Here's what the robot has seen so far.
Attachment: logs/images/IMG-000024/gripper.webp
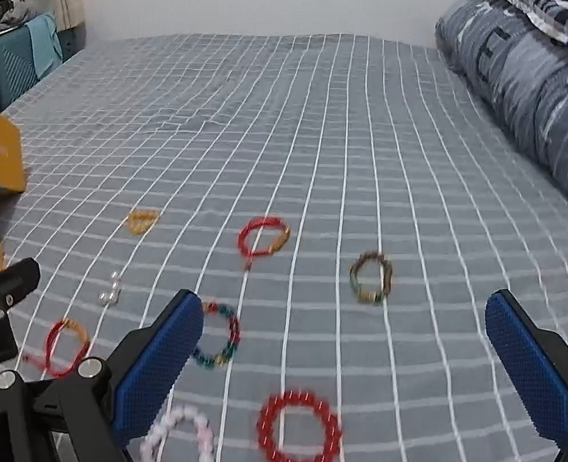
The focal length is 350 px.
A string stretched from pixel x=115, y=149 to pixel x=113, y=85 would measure 436 millimetres.
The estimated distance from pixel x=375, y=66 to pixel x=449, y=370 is 892 millimetres.
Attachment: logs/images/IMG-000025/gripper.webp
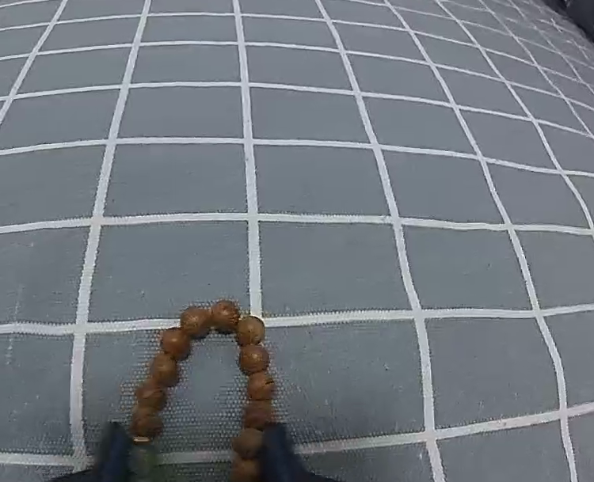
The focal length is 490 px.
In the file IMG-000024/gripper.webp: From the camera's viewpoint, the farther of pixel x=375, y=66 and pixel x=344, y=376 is pixel x=375, y=66.
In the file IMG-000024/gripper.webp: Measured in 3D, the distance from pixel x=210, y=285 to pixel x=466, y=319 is 274 millimetres.
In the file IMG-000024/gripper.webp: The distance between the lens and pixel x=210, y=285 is 377 millimetres.
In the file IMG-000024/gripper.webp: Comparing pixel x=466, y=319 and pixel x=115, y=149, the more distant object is pixel x=115, y=149.
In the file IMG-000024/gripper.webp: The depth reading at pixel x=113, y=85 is 920 millimetres.
